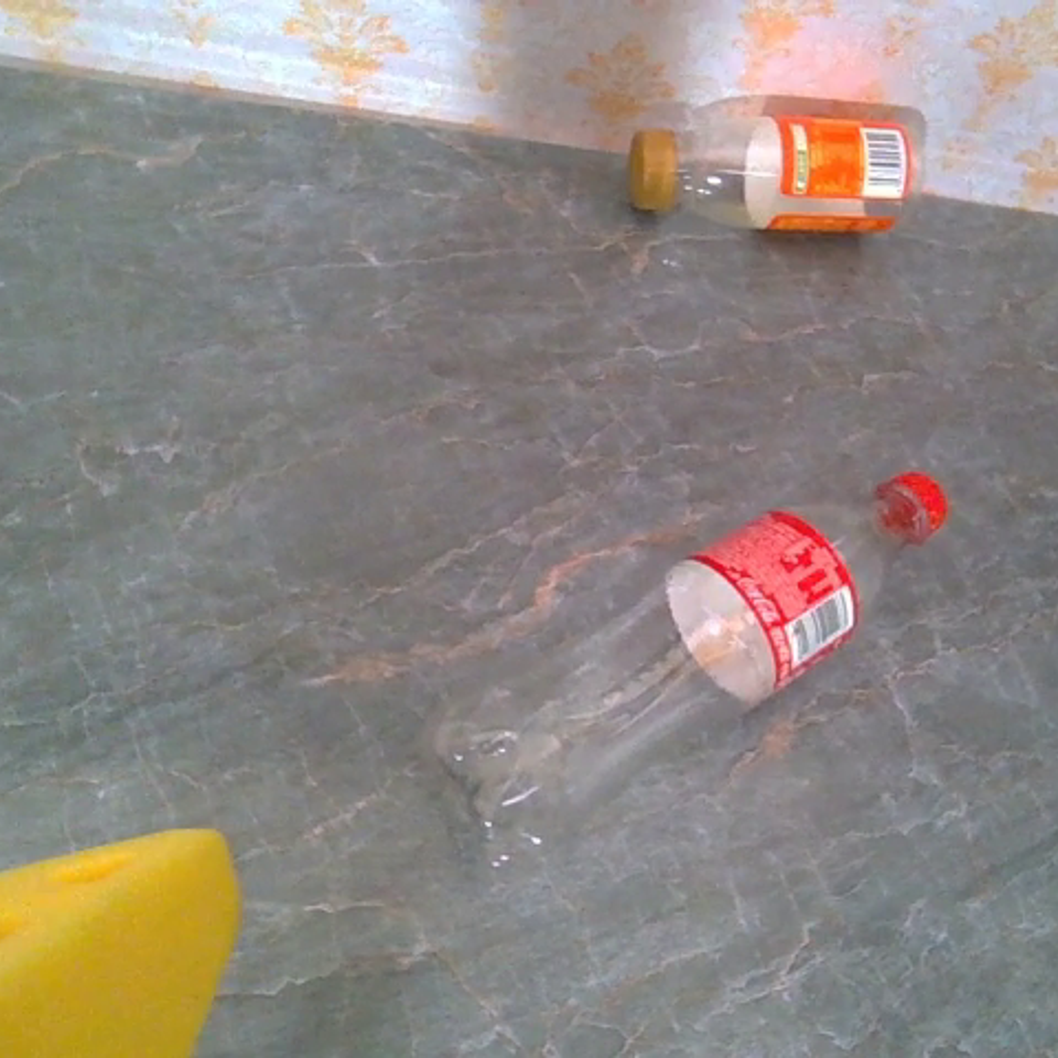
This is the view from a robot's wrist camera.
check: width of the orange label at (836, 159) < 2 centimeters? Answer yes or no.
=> no
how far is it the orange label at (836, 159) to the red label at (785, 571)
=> About 25.7 centimeters.
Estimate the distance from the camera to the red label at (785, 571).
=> Its depth is about 32.2 centimeters.
